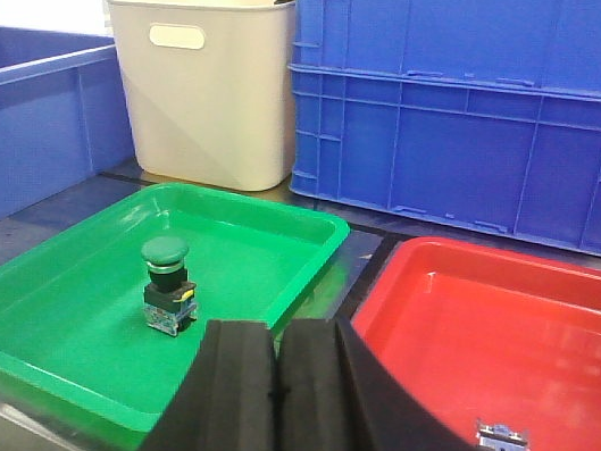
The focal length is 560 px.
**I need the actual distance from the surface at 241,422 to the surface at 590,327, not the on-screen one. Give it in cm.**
47.7 cm

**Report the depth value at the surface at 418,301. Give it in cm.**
51.2 cm

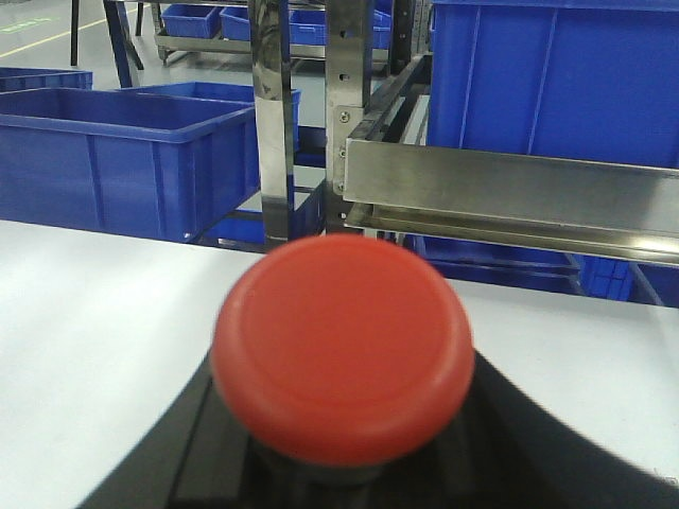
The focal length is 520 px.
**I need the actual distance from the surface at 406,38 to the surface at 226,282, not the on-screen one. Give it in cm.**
83.5 cm

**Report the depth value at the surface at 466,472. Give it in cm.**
7.6 cm

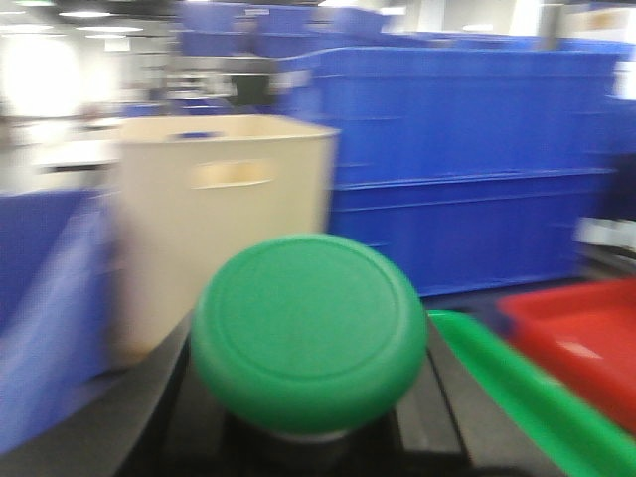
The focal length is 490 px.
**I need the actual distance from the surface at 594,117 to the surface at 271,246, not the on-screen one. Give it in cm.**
75.2 cm

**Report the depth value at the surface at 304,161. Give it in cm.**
54.6 cm

